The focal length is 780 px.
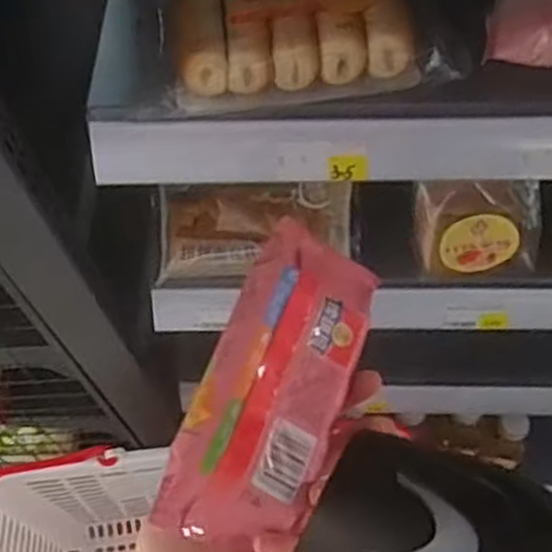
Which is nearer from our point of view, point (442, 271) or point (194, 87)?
point (194, 87)

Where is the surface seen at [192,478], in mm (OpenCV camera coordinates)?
(-36, 88, 350)

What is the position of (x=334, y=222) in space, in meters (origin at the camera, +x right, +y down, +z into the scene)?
(0.052, -0.049, 0.696)

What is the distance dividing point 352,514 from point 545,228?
0.457 meters

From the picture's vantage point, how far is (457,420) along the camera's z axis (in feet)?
3.459

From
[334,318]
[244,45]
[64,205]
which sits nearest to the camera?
[334,318]

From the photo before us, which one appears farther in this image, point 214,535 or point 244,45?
point 244,45

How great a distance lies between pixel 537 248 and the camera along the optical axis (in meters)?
0.691

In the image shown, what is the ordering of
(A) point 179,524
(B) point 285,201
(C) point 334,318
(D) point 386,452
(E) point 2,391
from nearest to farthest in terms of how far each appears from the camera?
(D) point 386,452 < (A) point 179,524 < (C) point 334,318 < (B) point 285,201 < (E) point 2,391

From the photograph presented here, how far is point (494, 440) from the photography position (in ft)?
3.618

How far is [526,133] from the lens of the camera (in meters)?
0.511

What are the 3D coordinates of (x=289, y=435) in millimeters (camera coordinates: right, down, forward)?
(6, 72, 366)

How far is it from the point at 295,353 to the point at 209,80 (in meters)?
0.204

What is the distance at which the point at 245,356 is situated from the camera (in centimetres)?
36.6

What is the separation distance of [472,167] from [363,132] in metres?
0.077

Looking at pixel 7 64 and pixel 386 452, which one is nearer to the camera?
pixel 386 452

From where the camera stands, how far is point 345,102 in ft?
1.714

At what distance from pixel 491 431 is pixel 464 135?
667mm

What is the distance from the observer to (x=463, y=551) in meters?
0.272

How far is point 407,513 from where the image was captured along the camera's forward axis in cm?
28.7

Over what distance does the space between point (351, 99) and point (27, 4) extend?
355 mm

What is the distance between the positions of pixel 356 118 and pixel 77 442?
78.3cm

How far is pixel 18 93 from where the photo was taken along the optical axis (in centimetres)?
72.5
